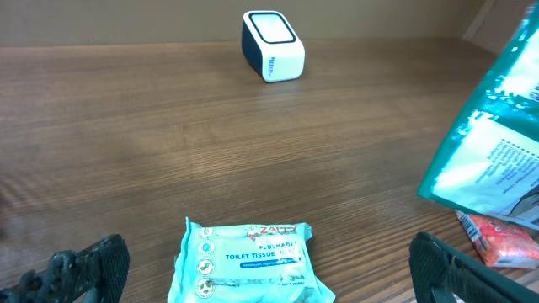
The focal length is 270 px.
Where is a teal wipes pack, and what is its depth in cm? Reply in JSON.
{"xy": [244, 262], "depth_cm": 22.0}
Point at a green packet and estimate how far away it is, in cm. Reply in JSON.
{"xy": [482, 177], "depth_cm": 22.8}
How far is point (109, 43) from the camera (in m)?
0.531
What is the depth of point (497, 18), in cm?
83.8
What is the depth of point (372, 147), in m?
0.401
